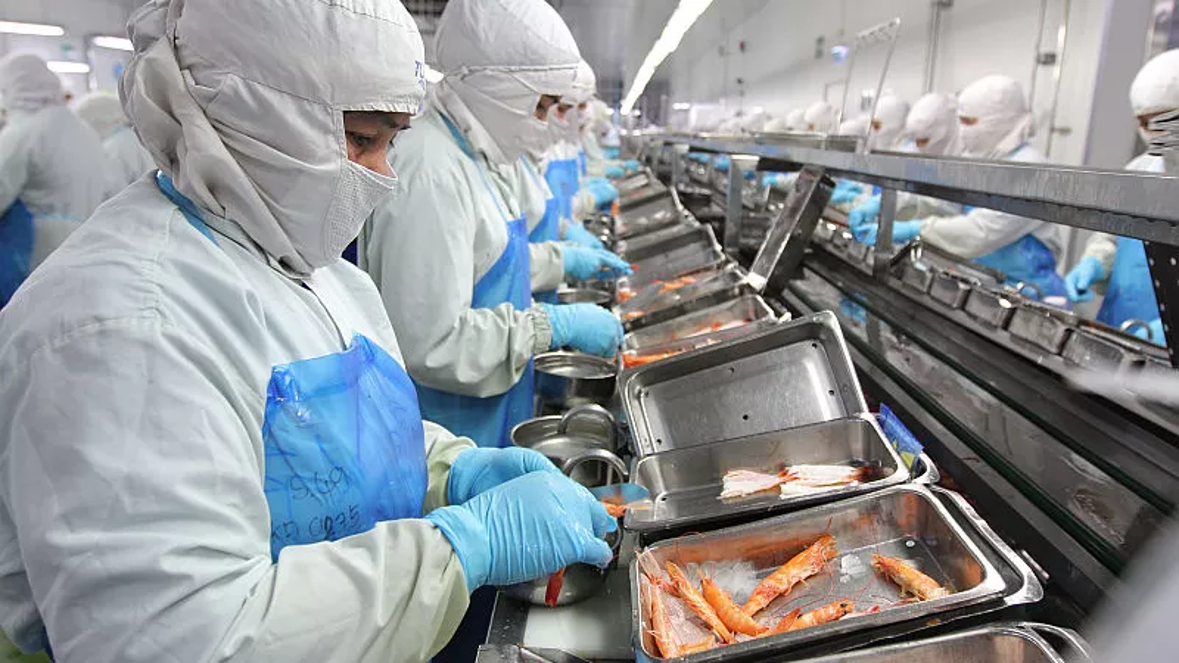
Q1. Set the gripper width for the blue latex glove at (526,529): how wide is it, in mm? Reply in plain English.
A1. The width across the blue latex glove at (526,529) works out to 97 millimeters.

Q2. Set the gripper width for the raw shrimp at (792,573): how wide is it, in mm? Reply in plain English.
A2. The width across the raw shrimp at (792,573) works out to 22 millimeters.

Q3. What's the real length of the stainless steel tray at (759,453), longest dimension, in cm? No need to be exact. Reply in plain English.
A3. The estimate for the length of the stainless steel tray at (759,453) is 34 centimeters.

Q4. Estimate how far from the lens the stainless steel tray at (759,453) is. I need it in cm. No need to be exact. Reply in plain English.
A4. The stainless steel tray at (759,453) has a depth from the camera of 111 centimeters.

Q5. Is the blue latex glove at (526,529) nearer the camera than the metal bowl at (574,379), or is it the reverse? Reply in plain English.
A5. Comparing the blue latex glove at (526,529) with the metal bowl at (574,379), the nearer to the camera is the blue latex glove.

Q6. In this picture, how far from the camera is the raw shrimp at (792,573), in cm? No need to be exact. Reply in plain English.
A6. The raw shrimp at (792,573) is at a depth of 89 centimeters.

